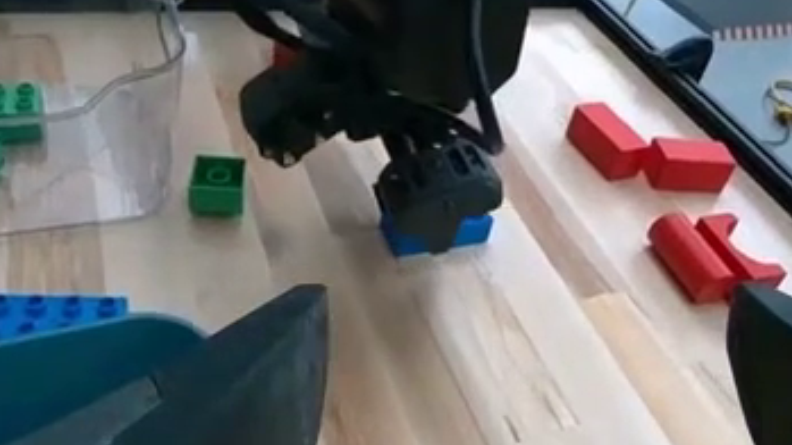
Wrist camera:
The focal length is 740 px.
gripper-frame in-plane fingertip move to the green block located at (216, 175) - left by 0.16 m, then down by 0.09 m
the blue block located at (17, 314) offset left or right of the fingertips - left by 0.22 m
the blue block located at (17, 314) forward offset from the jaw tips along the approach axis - 0.21 m
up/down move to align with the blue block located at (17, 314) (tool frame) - down by 0.12 m
